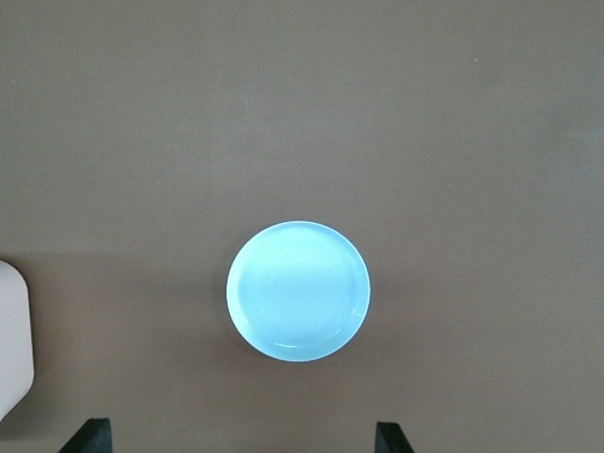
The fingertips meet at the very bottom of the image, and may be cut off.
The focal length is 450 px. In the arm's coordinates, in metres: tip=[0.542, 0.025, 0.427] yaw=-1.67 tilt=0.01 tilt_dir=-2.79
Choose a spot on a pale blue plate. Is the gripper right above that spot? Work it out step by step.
Pale blue plate: pixel (299, 279)
Spot straight below the gripper: (263, 273)
Offset right in the image ≈ 0.046 m
Offset up in the image ≈ -0.007 m
Image right, in the arm's axes = (cos(yaw), sin(yaw)) = (cos(-1.67), sin(-1.67)) = (-0.099, -0.995)
Image up, in the arm's axes = (-sin(yaw), cos(yaw)) = (0.995, -0.099)
Move = offset right × image right + offset up × image up = 0.046 × (-0.099, -0.995) + (-0.007) × (0.995, -0.099) = (-0.012, -0.045) m
Goal = tip + move = (0.542, 0.025) + (-0.012, -0.045) = (0.530, -0.020) m
Distance to move = √((-0.012)² + (-0.045)²) = 0.047 m
Lined up (within 0.02 m)? 0.047 ≥ 0.02, so no
